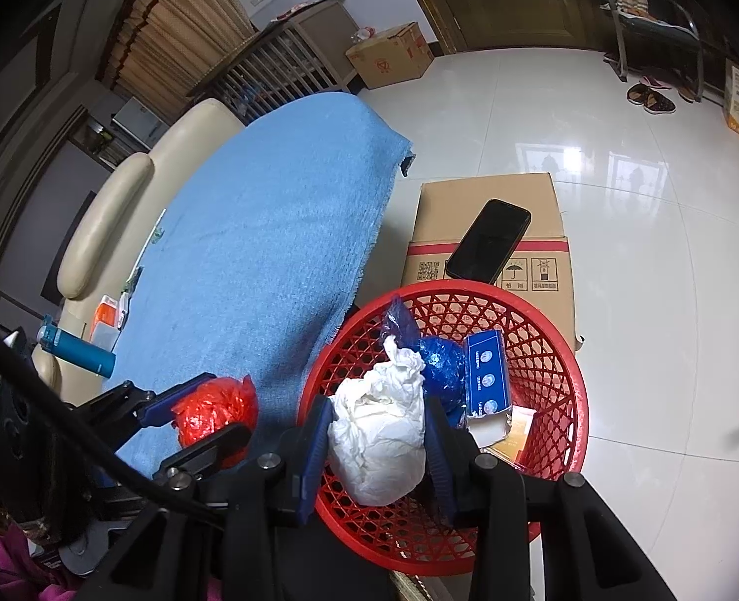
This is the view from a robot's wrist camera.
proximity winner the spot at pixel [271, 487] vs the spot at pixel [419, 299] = spot at pixel [271, 487]
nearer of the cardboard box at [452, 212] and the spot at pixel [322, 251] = spot at pixel [322, 251]
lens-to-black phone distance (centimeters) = 40
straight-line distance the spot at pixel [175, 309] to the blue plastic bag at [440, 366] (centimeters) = 40
